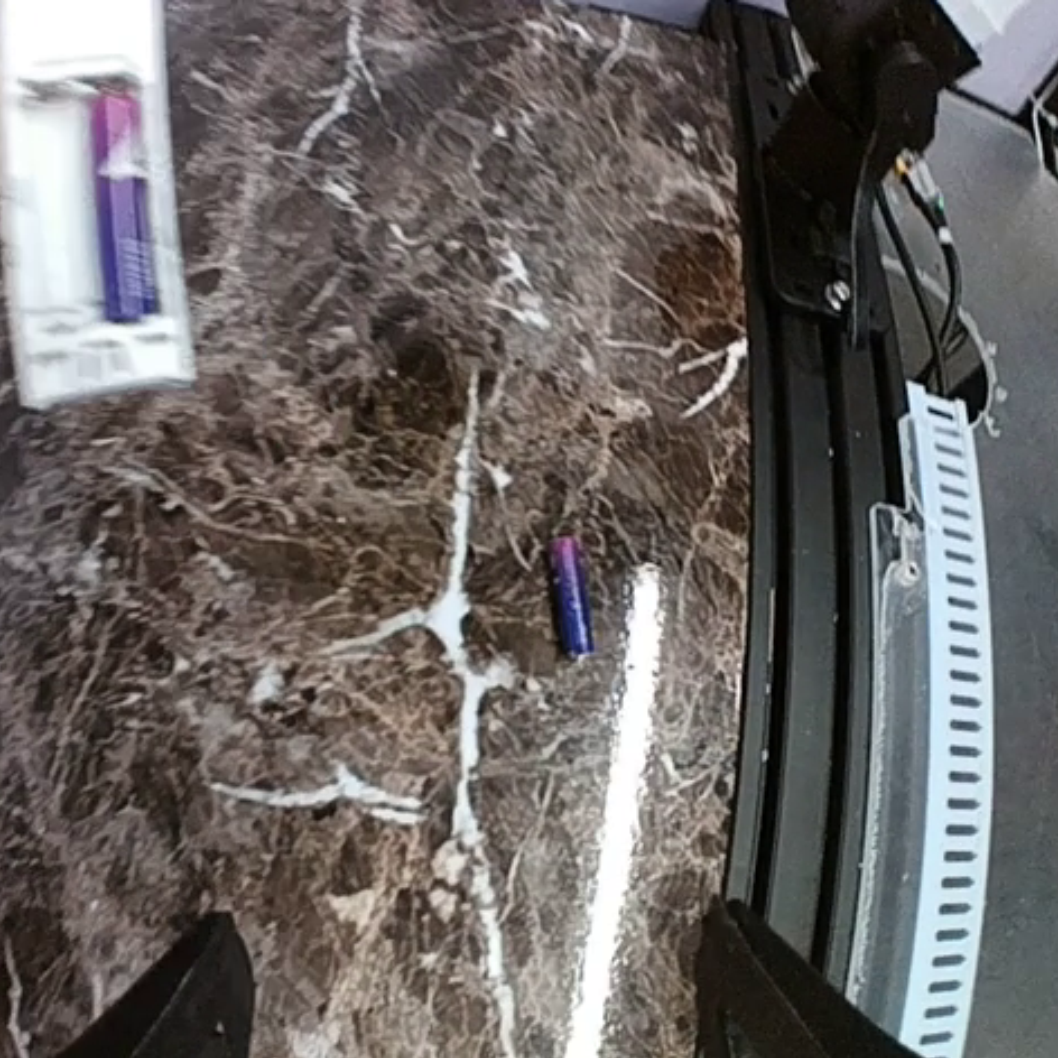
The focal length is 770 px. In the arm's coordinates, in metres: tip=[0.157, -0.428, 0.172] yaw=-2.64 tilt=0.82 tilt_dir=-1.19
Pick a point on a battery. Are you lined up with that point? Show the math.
Battery: at (122, 180)
Going straight down, the gripper lands at: (414, 887)
Offset right in the image: about -0.063 m
Offset up in the image: about 0.117 m
Image right, in the arm's axes = (cos(yaw), sin(yaw)) = (cos(-2.64), sin(-2.64)) = (-0.877, -0.481)
Image up, in the arm's axes = (-sin(yaw), cos(yaw)) = (0.481, -0.877)
Move = offset right * image right + offset up * image up = -0.063 * (-0.877, -0.481) + 0.117 * (0.481, -0.877) = (0.112, -0.072) m
Target = tip + move = (0.157, -0.428) + (0.112, -0.072) = (0.269, -0.500) m
Length of the move = sqrt(0.112^2 + (-0.072)^2) = 0.133 m
Lined up (within 0.02 m)? 0.133 >= 0.02, so no
